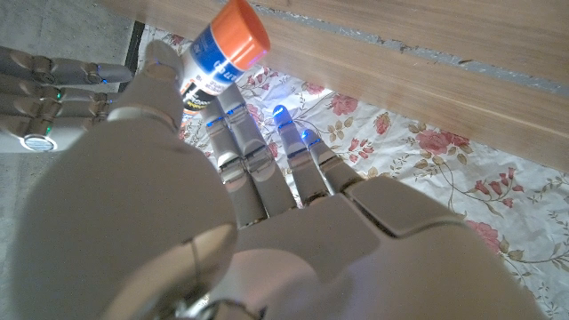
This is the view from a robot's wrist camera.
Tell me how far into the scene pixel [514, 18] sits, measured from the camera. That's 139 millimetres.
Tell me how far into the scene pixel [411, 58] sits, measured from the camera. That's 231 millimetres.
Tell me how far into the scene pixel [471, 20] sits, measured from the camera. That's 154 millimetres.
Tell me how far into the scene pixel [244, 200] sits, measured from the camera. That's 112 millimetres.
